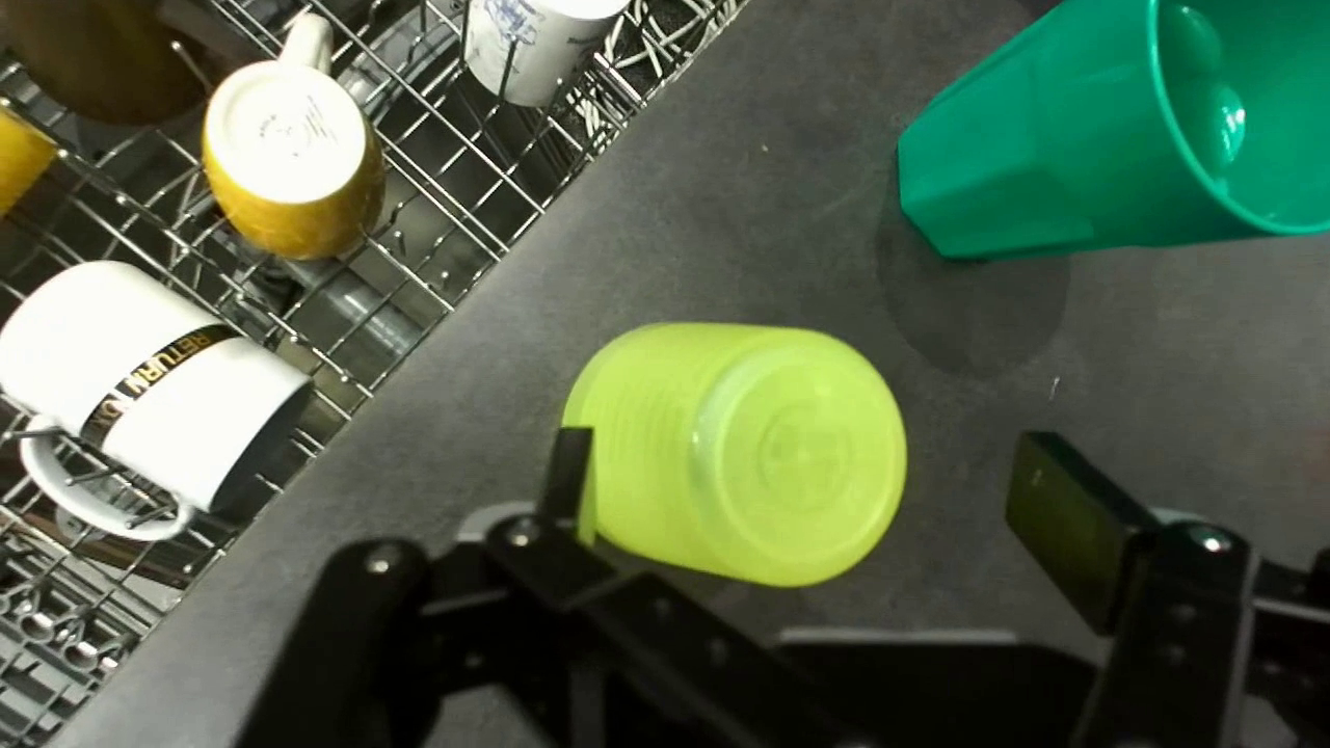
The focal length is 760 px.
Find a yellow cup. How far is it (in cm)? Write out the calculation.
Pixel: (293, 154)
Edges: (209, 181), (364, 116)
Size in the image = sqrt((364 - 209)^2 + (181 - 116)^2) = 168 px
Real size ≈ 7.5 cm
Depth = focal length * real size / size in the image = 760 * 7.5 / 168 = 33.9 cm
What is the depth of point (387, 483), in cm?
22.0
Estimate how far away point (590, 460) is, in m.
0.14
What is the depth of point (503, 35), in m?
0.43
